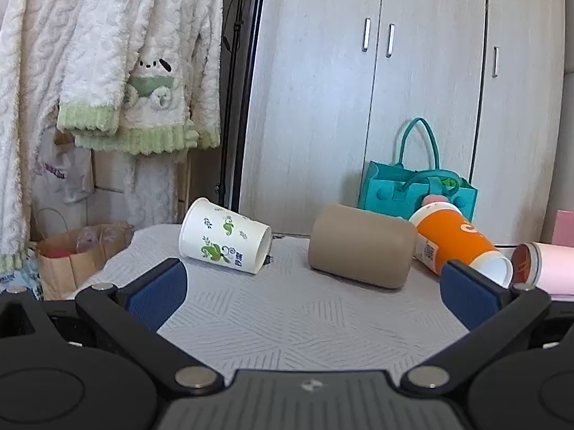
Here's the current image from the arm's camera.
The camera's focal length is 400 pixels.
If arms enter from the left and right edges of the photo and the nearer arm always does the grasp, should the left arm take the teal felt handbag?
no
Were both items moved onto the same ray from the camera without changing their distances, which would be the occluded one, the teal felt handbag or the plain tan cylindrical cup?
the teal felt handbag
